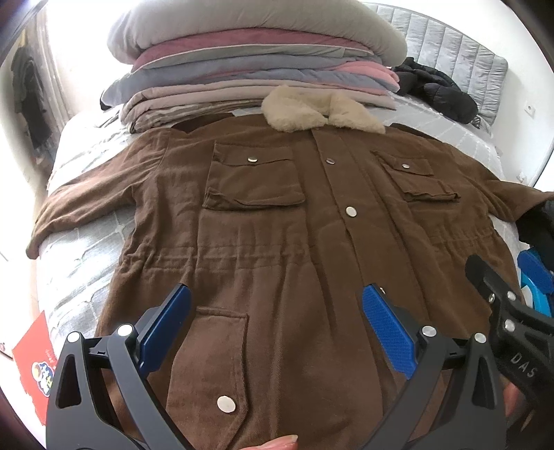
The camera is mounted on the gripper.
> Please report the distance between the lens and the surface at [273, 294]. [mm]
About 179mm
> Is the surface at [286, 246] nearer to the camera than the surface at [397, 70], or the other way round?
The surface at [286, 246]
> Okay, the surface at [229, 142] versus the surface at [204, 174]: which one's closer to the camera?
The surface at [204, 174]
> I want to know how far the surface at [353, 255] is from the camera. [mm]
About 213mm
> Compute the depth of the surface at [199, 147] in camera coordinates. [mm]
About 321mm
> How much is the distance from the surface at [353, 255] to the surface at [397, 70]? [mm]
About 1134mm
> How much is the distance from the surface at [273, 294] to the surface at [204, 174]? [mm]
About 203mm
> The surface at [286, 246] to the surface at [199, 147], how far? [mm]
About 226mm
